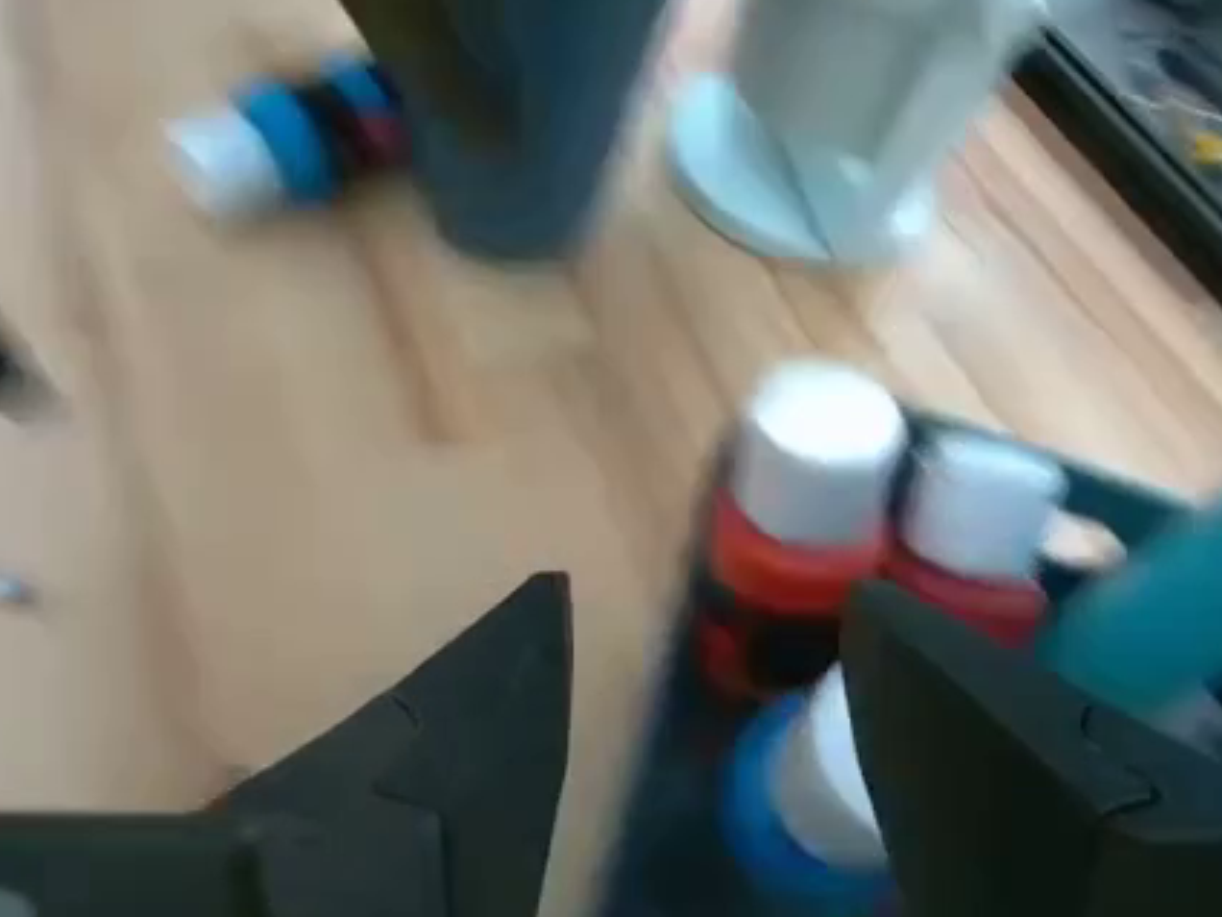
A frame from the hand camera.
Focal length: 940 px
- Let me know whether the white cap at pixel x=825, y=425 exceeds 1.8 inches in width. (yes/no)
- No
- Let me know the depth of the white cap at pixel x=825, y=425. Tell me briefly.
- It's 6 inches away.
